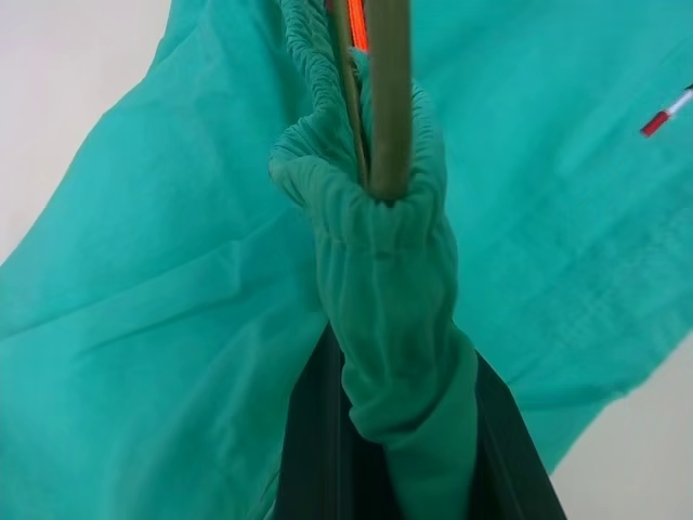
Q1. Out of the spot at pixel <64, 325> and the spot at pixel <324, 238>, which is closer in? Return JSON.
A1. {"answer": "spot at pixel <324, 238>"}

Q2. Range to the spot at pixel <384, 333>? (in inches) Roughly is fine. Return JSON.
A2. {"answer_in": 2}

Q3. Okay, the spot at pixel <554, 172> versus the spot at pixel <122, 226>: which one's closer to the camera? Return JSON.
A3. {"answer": "spot at pixel <122, 226>"}

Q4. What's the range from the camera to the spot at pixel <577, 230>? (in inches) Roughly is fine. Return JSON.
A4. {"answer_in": 6}

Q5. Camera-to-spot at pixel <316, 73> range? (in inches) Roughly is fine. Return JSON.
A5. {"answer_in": 3}

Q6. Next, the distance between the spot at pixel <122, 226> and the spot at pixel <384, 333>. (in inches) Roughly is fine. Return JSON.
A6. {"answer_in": 4}

